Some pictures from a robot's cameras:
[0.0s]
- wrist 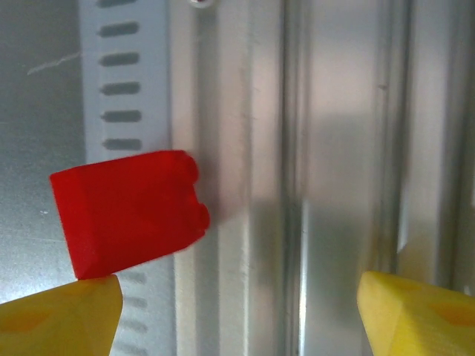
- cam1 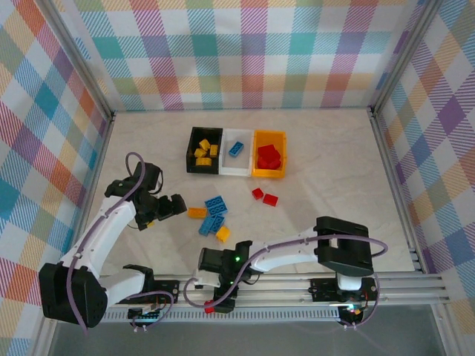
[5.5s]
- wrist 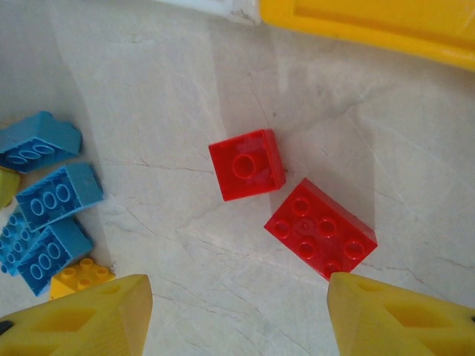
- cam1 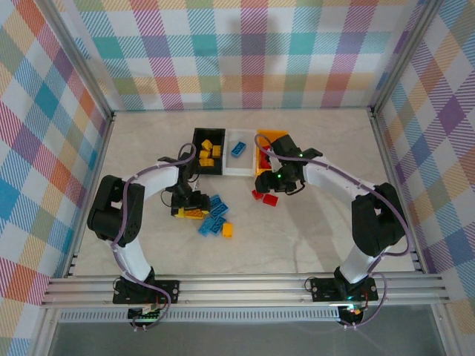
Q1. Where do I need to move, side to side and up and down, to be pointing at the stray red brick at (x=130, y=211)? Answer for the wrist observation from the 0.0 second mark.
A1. 3.2 centimeters left, 2.5 centimeters up

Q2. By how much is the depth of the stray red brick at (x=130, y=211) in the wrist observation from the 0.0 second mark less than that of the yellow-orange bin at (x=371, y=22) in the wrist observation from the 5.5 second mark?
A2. 2.3 centimeters

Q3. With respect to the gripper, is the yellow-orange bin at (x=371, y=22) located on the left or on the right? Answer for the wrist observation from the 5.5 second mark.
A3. right

